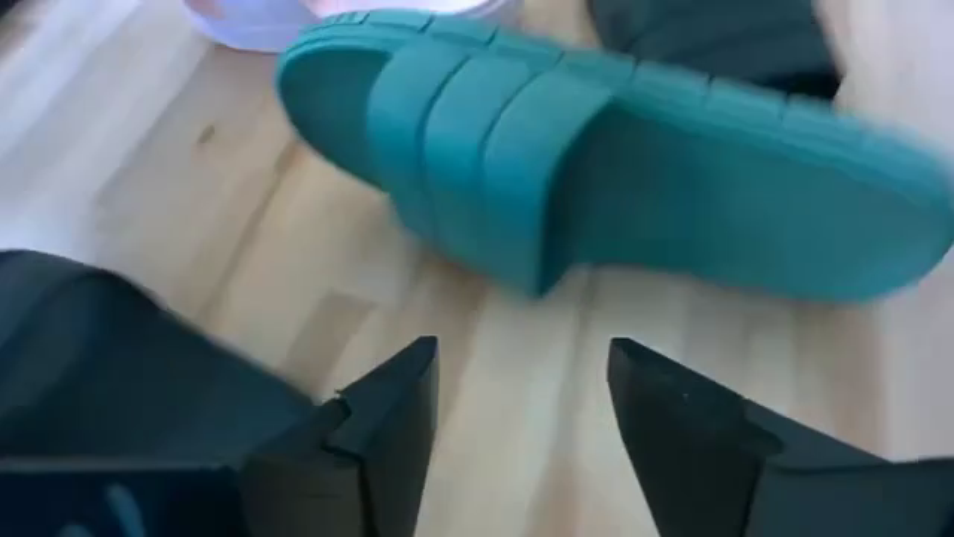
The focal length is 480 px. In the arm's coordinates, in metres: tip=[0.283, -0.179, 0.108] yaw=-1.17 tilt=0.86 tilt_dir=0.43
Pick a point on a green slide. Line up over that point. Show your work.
Green slide: pixel (558, 155)
Spot straight below the gripper: (513, 443)
Gap right in the image ≈ 0.014 m
Gap up in the image ≈ 0.071 m
Image right, in the arm's axes = (cos(yaw), sin(yaw)) = (cos(-1.17), sin(-1.17)) = (0.390, -0.921)
Image up, in the arm's axes = (-sin(yaw), cos(yaw)) = (0.921, 0.390)
Move = gap right × image right + gap up × image up = 0.014 × (0.390, -0.921) + 0.071 × (0.921, 0.390) = (0.071, 0.015) m
Target = tip + move = (0.283, -0.179) + (0.071, 0.015) = (0.354, -0.164) m
Distance to move = √(0.071² + 0.015²) = 0.073 m
Lined up already (within 0.02 m)? 0.073 ≥ 0.02, so no
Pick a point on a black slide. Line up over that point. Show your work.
Black slide: pixel (743, 39)
Spot straight below the gripper: (513, 443)
Gap right in the image ≈ 0.111 m
Gap up in the image ≈ 0.169 m
Image right, in the arm's axes = (cos(yaw), sin(yaw)) = (cos(-1.17), sin(-1.17)) = (0.390, -0.921)
Image up, in the arm's axes = (-sin(yaw), cos(yaw)) = (0.921, 0.390)
Move = gap right × image right + gap up × image up = 0.111 × (0.390, -0.921) + 0.169 × (0.921, 0.390) = (0.199, -0.036) m
Target = tip + move = (0.283, -0.179) + (0.199, -0.036) = (0.482, -0.215) m
Distance to move = √(0.199² + (-0.036)²) = 0.202 m
Lined up already (within 0.02 m)? 0.202 ≥ 0.02, so no
